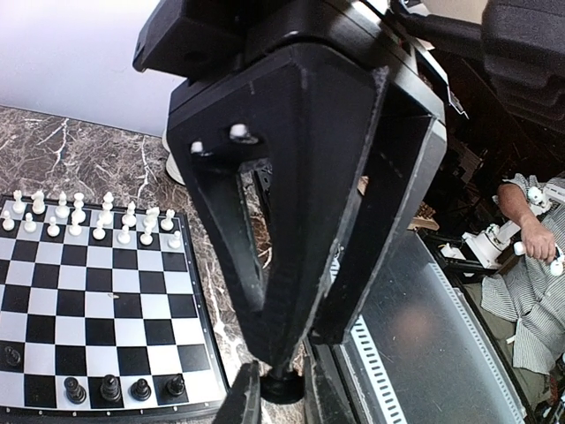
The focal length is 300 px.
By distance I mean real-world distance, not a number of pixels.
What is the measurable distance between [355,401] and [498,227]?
0.841m

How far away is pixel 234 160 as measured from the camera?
0.093 metres

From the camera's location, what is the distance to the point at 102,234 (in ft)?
1.091

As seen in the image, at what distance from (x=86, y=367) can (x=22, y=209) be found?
8.63 inches

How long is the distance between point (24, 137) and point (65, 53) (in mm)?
209

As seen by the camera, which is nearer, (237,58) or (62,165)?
(237,58)

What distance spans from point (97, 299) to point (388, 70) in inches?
12.82

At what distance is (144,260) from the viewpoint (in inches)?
13.49

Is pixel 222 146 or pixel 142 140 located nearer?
pixel 222 146

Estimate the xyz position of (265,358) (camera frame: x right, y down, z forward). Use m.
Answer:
(-0.003, 0.044, 0.085)

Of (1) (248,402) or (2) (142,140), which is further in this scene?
(2) (142,140)

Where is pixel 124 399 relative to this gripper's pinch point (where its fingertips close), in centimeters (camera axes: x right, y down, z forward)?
(-13.9, 11.4, 12.2)

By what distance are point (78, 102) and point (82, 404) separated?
1.983 feet

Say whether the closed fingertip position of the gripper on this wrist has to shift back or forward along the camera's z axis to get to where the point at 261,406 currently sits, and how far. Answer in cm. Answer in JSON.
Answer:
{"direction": "back", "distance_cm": 2.8}

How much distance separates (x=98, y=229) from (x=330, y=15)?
371mm

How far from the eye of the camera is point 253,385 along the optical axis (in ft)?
0.249

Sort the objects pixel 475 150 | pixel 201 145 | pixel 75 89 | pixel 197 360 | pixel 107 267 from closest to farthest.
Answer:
pixel 201 145
pixel 197 360
pixel 107 267
pixel 75 89
pixel 475 150

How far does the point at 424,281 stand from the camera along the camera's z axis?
62.3cm

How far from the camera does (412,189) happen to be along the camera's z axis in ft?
0.271

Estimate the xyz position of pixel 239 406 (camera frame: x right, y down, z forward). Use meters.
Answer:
(-0.009, 0.048, 0.065)

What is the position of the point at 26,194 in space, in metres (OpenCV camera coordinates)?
(-0.351, -0.026, 0.329)

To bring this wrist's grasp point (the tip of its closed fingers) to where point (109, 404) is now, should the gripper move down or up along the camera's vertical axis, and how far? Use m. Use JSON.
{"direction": "down", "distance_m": 0.115}

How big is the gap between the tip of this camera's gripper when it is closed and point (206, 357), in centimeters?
23.1

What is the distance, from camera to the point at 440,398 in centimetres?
38.0

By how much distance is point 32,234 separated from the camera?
28.1 centimetres

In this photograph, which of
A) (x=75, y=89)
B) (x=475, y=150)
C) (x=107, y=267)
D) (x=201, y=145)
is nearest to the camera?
(x=201, y=145)

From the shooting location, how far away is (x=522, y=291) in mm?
702
